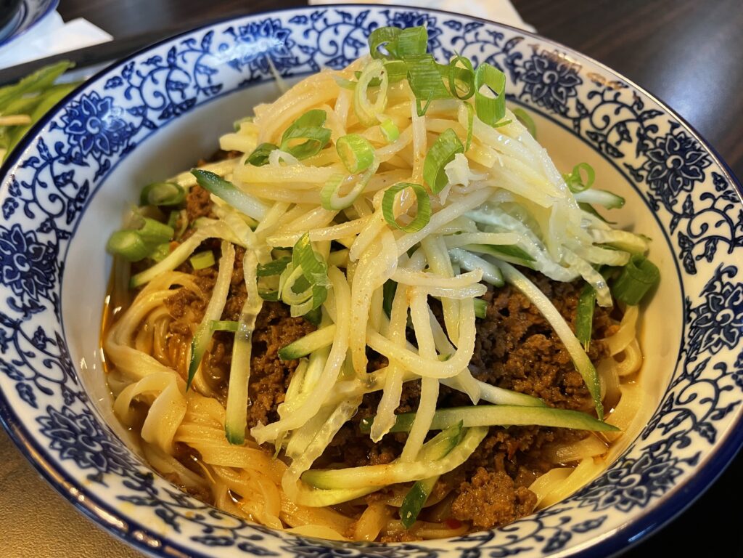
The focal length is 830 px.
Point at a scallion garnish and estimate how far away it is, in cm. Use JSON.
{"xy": [440, 159], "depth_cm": 20.8}
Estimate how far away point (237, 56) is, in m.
0.29
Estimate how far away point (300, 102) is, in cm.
23.9
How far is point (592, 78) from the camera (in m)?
0.27
